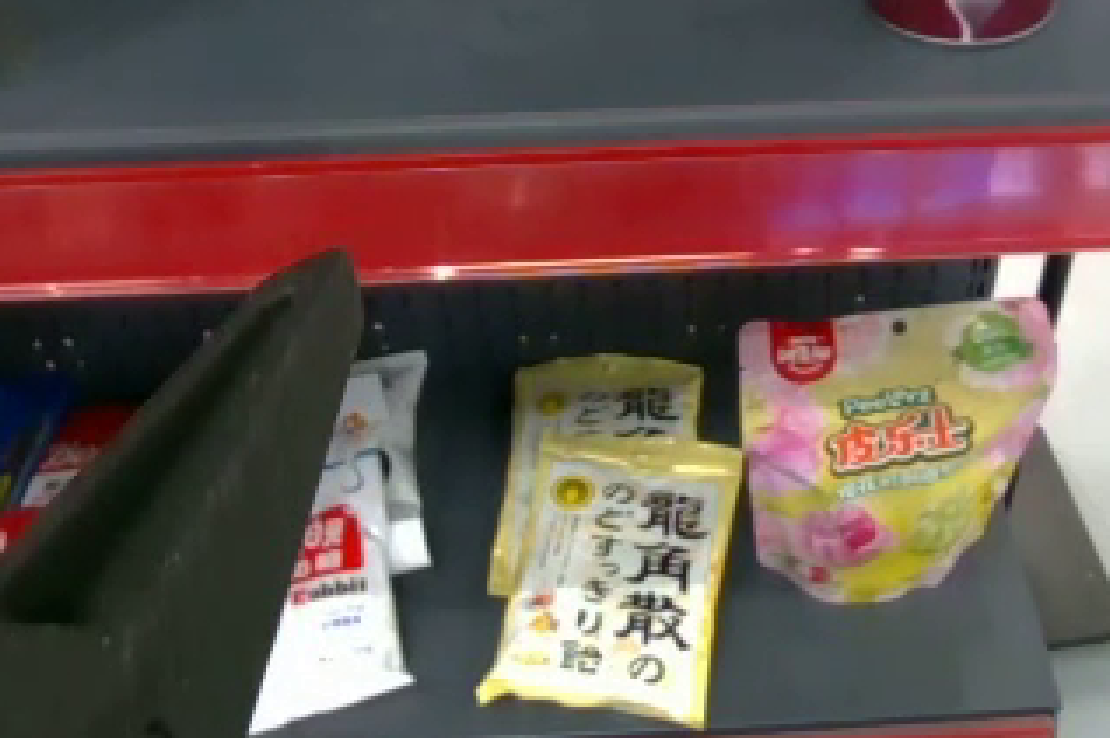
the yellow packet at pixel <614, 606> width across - 12.5 cm
